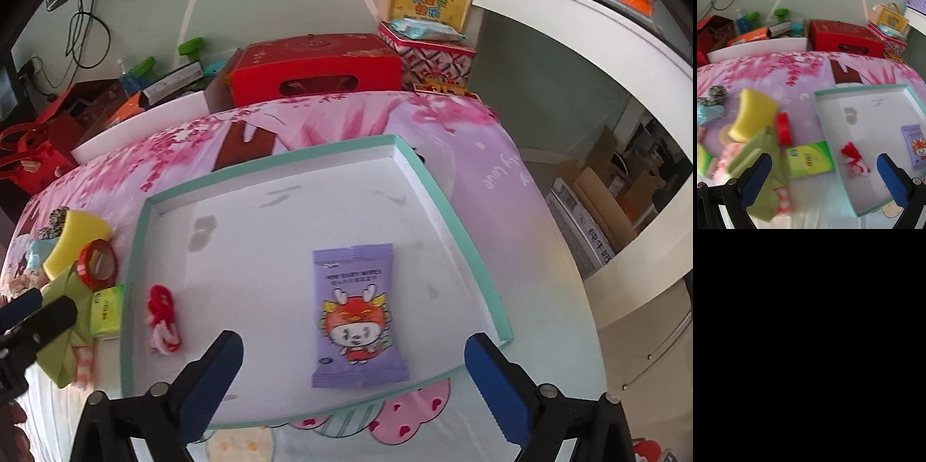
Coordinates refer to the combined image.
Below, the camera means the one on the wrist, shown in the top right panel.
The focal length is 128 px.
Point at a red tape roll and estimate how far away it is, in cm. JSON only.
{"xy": [783, 129], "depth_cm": 17.0}
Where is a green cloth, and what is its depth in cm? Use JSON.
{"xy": [773, 176], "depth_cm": 15.3}
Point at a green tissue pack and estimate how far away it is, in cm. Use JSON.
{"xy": [811, 158], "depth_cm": 18.0}
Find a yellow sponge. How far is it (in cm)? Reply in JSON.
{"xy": [753, 112], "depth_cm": 17.3}
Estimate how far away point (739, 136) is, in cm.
14.3
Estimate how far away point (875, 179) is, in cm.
19.1
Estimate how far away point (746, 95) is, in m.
0.179
